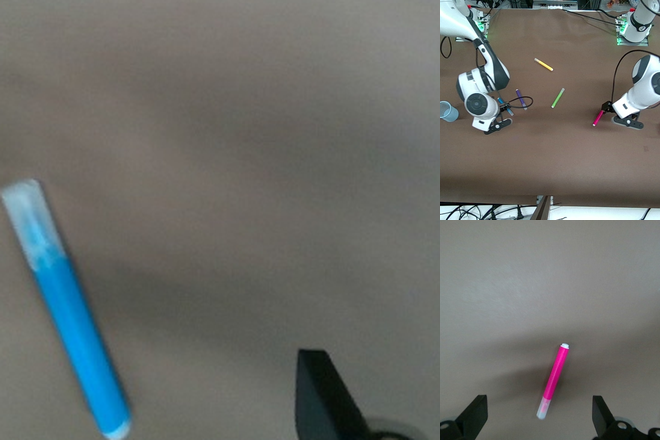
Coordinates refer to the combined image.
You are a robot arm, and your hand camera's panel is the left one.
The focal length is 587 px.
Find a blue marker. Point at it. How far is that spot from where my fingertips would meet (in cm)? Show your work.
Where the fingertips would meet: pixel (131, 363), depth ≈ 16.4 cm
Blue marker: pixel (70, 315), depth ≈ 24.9 cm
Ahead = object depth - fingertip depth = 24.9 - 16.4 = 8.5 cm
Right of the fingertips ≈ -3.2 cm
Down from the fingertips ≈ 1.0 cm
Total distance = sqrt(ahead^2 + right^2 + down^2) = sqrt(8.5^2 + (-3.2)^2 + 1.0^2) = 9.1 cm
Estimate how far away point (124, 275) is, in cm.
25.3
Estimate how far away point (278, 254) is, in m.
0.248
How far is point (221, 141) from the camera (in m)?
0.230
